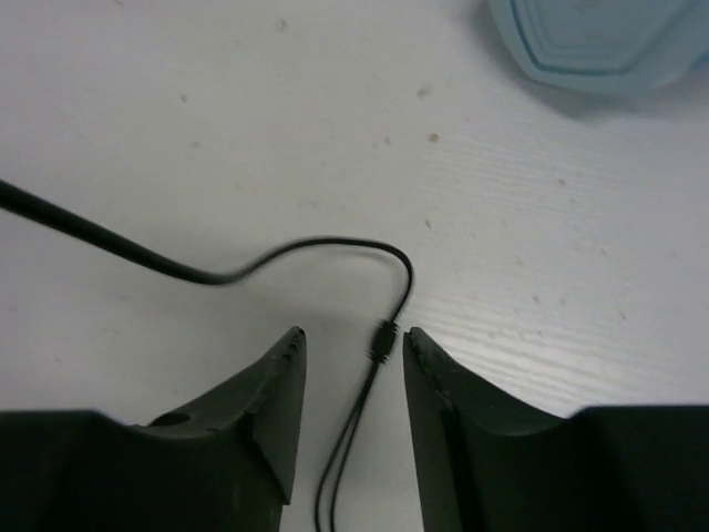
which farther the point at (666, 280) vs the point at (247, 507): the point at (666, 280)
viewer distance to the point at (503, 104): 0.234 m
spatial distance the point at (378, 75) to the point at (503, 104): 0.070 m
